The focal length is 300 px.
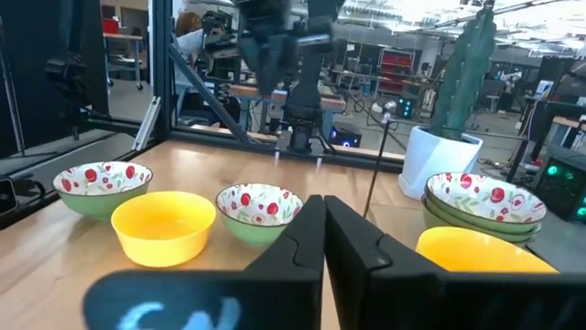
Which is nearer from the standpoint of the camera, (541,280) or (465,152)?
(541,280)

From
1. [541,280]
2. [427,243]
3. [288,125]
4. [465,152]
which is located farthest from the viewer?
[288,125]

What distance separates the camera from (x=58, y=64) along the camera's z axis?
725mm

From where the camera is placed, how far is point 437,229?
29.6 cm

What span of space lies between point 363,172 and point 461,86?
291 mm

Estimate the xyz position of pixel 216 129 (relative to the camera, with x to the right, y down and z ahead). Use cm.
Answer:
(-21.8, -10.0, 85.6)

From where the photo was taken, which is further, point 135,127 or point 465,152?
point 135,127

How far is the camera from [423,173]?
0.604 meters

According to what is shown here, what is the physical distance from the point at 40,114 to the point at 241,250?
314.1 centimetres

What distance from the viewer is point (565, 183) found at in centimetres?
286.1

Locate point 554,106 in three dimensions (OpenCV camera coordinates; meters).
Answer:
(2.988, -0.658, 3.358)

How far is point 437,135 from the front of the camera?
23.86 inches

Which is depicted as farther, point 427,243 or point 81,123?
point 81,123

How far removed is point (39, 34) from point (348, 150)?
2952mm

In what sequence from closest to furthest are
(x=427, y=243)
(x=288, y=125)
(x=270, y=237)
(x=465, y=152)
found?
1. (x=427, y=243)
2. (x=270, y=237)
3. (x=465, y=152)
4. (x=288, y=125)

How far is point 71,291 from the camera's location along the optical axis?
295mm

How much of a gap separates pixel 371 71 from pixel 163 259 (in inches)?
165.90

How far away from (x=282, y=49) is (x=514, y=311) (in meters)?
0.396

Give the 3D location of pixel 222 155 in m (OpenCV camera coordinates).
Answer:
(-0.169, -0.023, 0.728)

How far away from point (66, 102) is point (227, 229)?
26.16 inches

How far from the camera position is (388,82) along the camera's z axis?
4.150 metres

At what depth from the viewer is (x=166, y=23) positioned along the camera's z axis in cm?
70.3

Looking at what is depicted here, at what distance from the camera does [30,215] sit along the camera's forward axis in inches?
15.77
